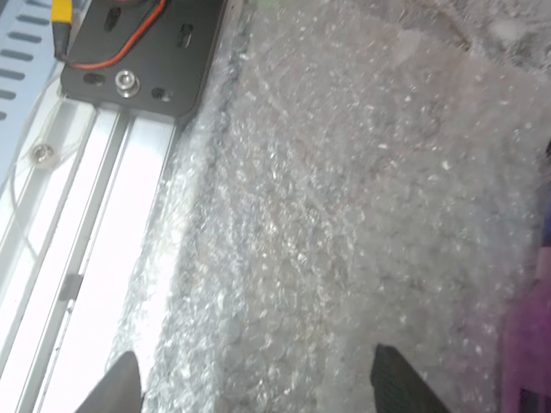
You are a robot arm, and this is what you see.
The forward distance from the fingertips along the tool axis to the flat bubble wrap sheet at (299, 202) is 9.3 centimeters.
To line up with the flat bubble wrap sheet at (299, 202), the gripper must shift right.
